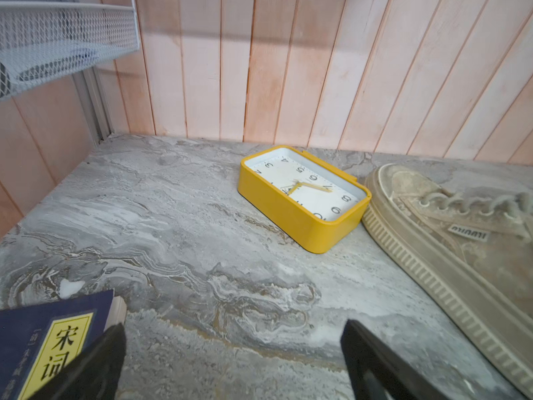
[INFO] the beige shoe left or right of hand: right
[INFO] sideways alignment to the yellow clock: right 92 millimetres
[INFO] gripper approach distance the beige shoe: 87 millimetres
